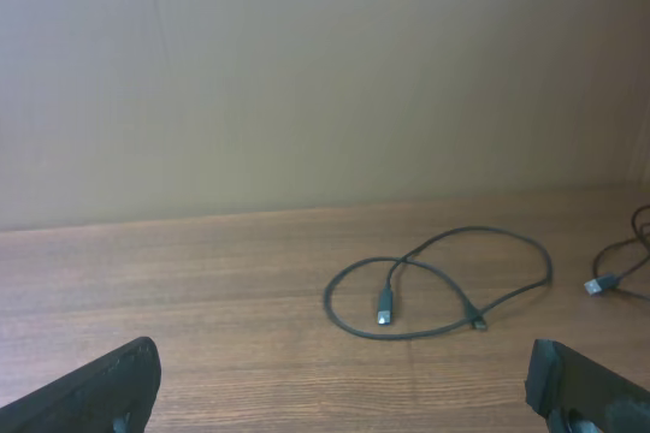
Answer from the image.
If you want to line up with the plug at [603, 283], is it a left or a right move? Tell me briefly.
Right, no doubt.
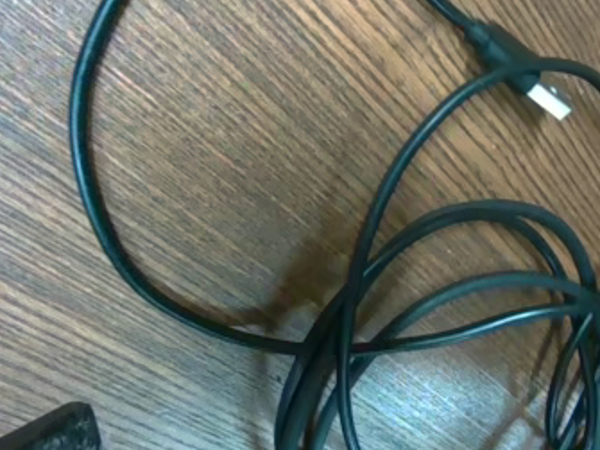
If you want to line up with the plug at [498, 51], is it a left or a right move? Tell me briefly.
Right, no doubt.
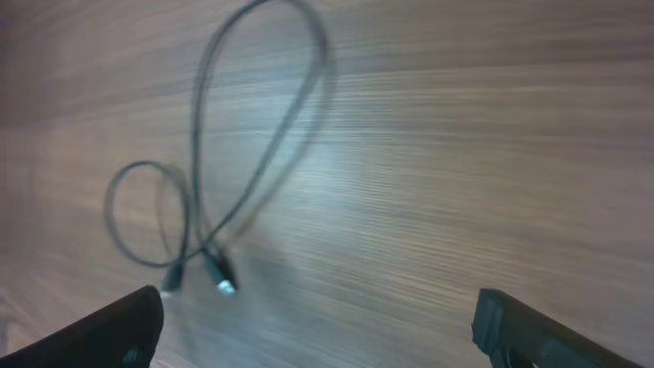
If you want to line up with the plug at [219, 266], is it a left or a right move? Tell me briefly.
Left, no doubt.
